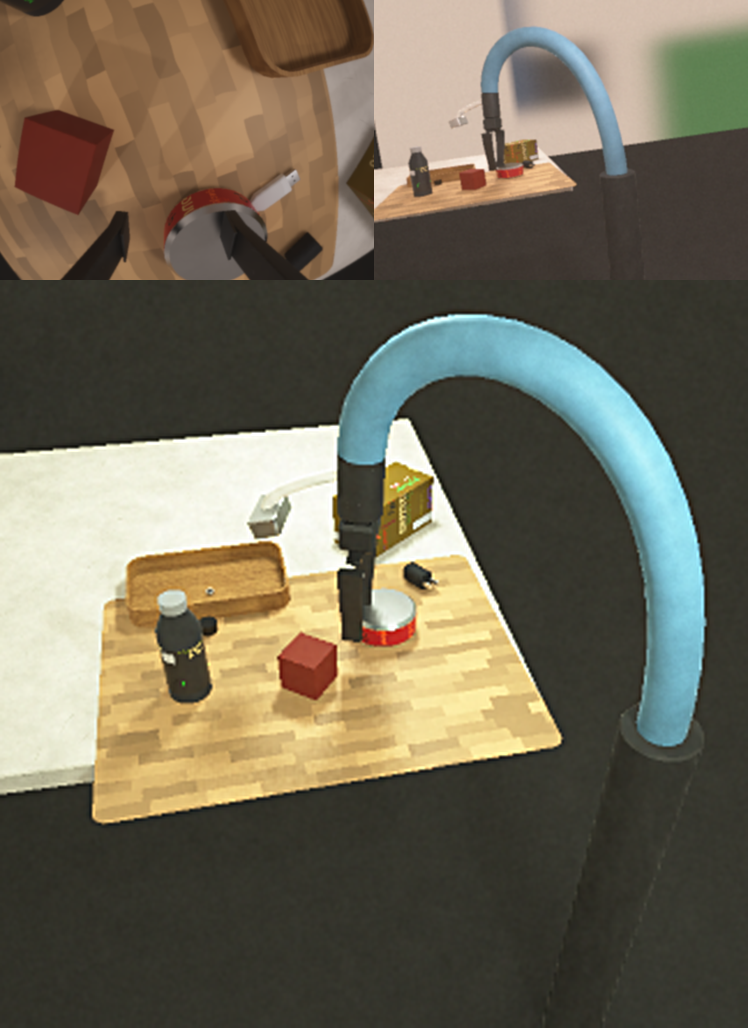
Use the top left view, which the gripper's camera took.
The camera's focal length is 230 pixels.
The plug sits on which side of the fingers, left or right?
right

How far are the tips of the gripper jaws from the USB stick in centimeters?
~9 cm

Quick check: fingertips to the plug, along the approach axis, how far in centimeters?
~1 cm

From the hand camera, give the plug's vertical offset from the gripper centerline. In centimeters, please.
5 cm down

